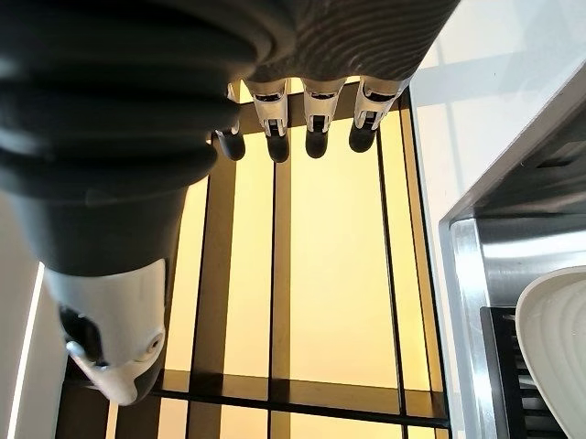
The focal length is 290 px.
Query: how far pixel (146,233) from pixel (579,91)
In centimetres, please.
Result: approx. 23 centimetres
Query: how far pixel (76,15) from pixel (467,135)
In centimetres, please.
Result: approx. 33 centimetres
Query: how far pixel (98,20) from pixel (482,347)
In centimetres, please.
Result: approx. 46 centimetres
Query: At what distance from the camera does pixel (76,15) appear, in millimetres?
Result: approx. 41 millimetres
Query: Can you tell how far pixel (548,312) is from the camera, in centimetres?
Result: approx. 20 centimetres
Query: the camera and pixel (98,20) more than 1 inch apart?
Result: yes
